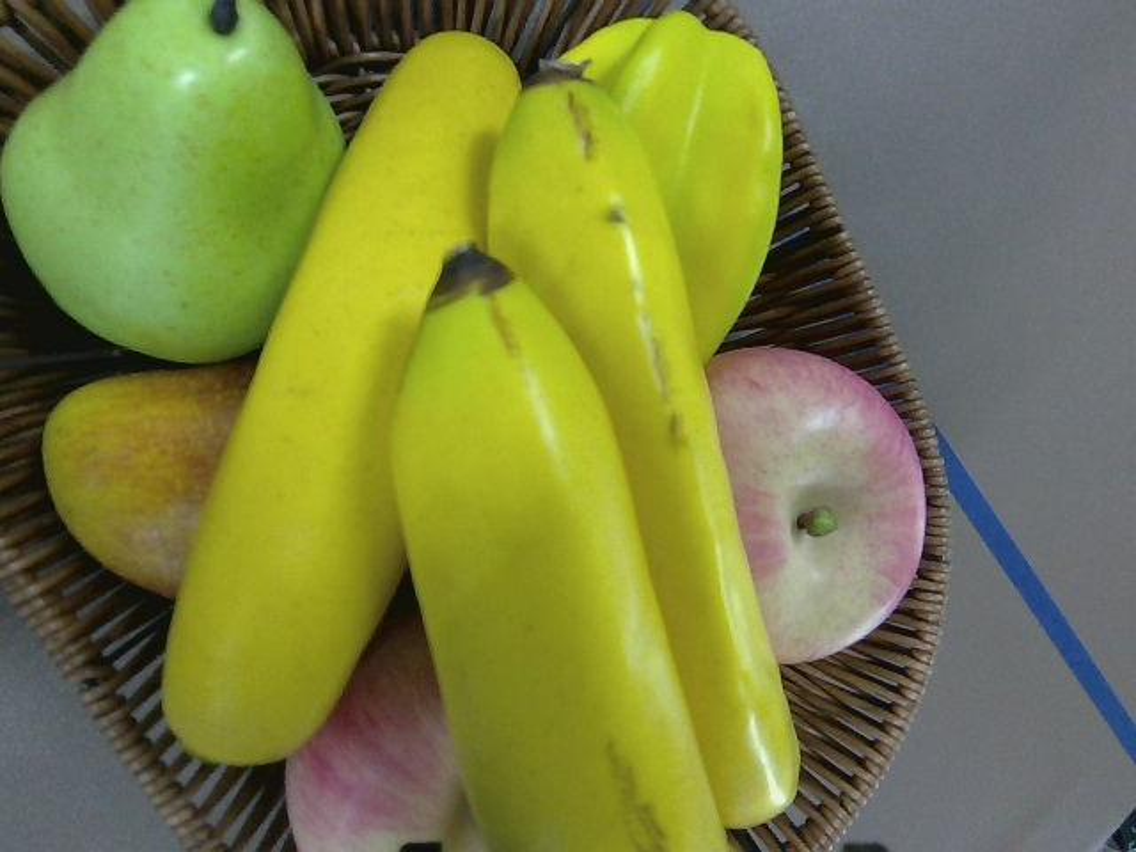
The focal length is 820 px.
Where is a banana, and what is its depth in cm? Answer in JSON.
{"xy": [561, 693], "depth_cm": 12.7}
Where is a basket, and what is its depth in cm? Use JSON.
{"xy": [813, 302], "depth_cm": 24.9}
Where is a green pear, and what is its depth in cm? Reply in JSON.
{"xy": [167, 169], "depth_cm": 15.5}
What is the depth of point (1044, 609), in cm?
31.3
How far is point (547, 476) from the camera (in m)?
0.125
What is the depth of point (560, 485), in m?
0.125
